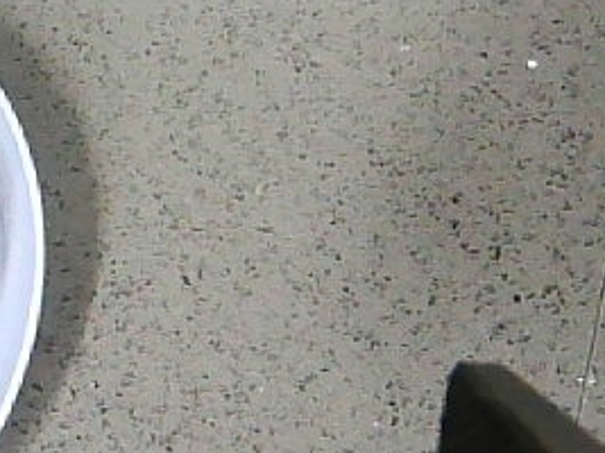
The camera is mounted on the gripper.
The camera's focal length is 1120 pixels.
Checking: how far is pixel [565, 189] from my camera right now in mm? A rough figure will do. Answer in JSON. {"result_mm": 370}
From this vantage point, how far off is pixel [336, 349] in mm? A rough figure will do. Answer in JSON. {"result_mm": 352}
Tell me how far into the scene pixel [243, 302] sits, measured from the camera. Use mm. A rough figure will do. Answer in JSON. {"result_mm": 357}
